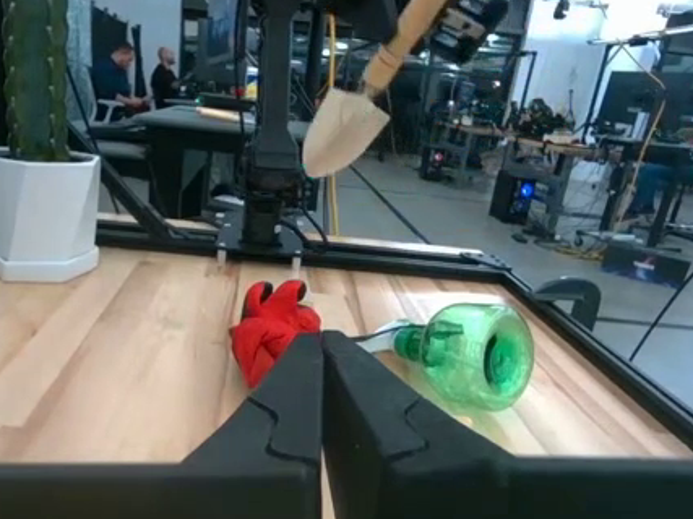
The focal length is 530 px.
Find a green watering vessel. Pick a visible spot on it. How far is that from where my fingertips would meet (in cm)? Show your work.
Where the fingertips would meet: pixel (321, 354), depth ≈ 10.9 cm
Green watering vessel: pixel (477, 354), depth ≈ 41.7 cm
Forward = object depth − fingertip depth = 41.7 − 10.9 = 30.8 cm
Right of the fingertips ≈ 15.5 cm
Down from the fingertips ≈ 5.3 cm
Total distance = √(forward² + right² + down²) = √(30.8² + 15.5² + 5.3²) = 34.9 cm
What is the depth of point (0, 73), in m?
0.653
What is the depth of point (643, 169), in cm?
429.6
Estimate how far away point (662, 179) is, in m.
4.208
